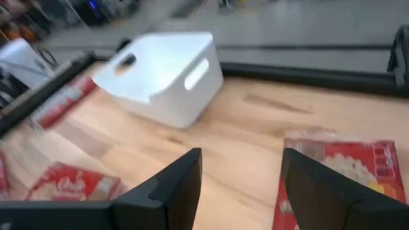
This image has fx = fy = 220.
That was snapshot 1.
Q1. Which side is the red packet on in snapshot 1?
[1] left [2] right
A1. 1

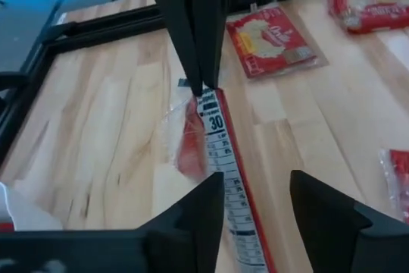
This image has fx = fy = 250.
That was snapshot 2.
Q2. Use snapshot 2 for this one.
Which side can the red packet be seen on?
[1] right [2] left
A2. 1

